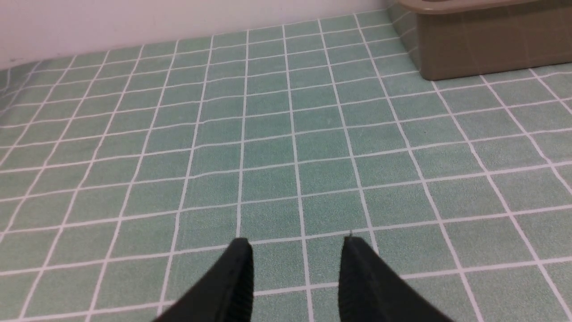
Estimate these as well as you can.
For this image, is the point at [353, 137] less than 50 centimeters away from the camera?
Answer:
Yep.
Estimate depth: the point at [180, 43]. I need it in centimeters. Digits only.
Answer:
54.3
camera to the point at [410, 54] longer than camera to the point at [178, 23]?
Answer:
Nope.
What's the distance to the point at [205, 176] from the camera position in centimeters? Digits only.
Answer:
34.0
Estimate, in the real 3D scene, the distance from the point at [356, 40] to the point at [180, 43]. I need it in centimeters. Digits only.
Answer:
23.3
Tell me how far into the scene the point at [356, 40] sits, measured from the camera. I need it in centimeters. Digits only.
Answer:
48.8
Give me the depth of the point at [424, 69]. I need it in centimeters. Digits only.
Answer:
39.7
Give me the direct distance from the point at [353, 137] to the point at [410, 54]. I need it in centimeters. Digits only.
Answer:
15.1
